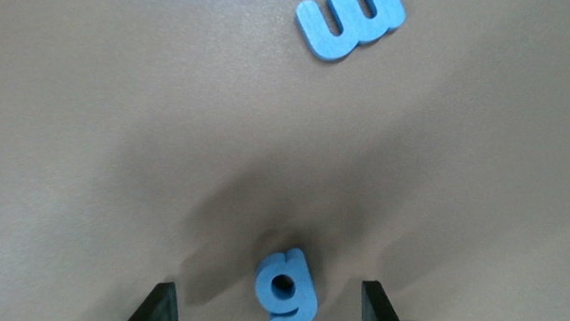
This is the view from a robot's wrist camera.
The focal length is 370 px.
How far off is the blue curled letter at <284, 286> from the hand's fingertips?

1.0 centimetres.

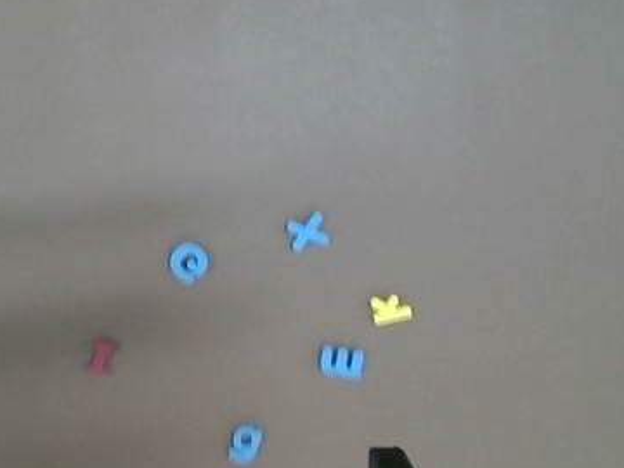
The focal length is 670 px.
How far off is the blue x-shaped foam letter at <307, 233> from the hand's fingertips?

42.4 centimetres.

